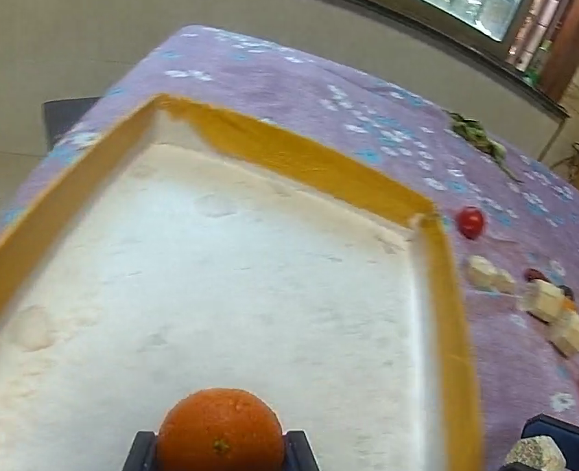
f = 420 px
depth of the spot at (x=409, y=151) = 50.5 cm.
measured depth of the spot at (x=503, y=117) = 139.2 cm.
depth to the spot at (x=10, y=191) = 127.8 cm.
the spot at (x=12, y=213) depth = 22.1 cm.
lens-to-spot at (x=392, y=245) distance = 32.6 cm.
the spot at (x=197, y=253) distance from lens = 24.1 cm.
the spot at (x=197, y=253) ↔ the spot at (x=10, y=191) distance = 140.6 cm.
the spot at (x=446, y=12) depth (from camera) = 126.9 cm.
